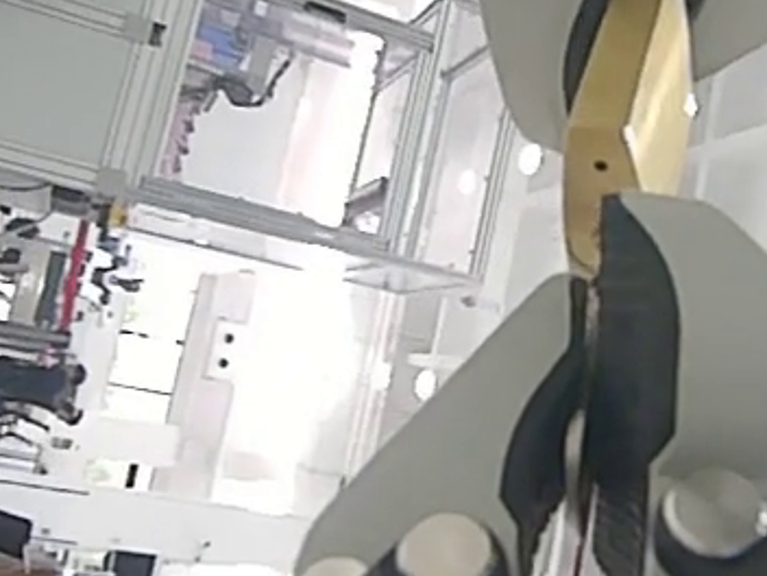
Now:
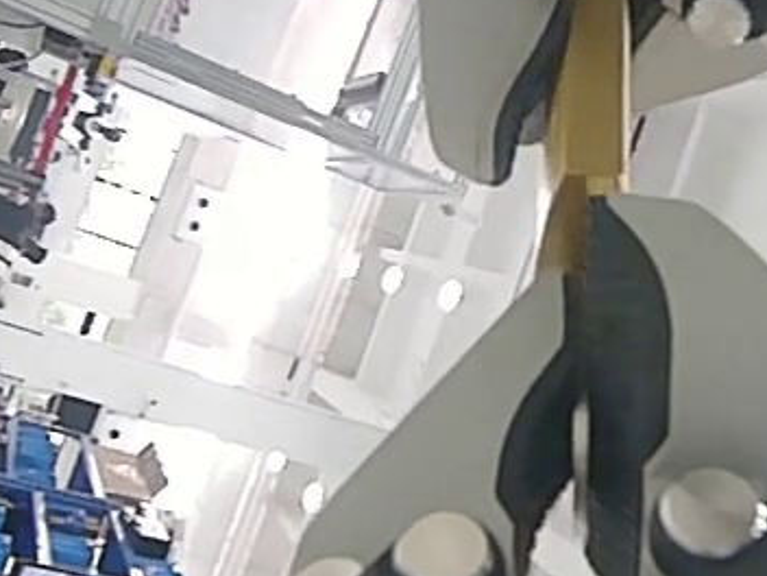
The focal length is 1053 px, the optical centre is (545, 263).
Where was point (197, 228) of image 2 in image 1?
[226, 364]
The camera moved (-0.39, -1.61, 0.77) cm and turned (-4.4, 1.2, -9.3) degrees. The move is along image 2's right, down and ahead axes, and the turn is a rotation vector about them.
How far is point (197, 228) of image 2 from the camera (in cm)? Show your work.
Same point in image 1: (226, 364)
Lens distortion: small
With the camera's turn undone = (226, 364) rotated by (4.4, -1.2, 9.3) degrees = (197, 229)
Shift in y = 229 - 228 = 1 px, too small to triangulate
Depth ≈ 629.8 cm
